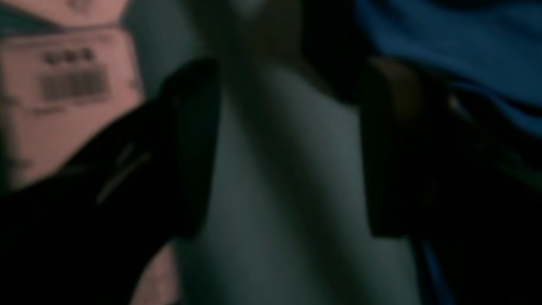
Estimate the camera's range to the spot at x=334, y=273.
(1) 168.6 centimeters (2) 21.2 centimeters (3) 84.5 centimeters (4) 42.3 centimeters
(2) 21.2 centimeters
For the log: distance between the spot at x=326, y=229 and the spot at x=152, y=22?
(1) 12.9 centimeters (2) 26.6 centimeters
(1) 12.9 centimeters
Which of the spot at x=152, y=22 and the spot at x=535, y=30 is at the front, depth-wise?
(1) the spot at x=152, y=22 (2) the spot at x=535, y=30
(1) the spot at x=152, y=22
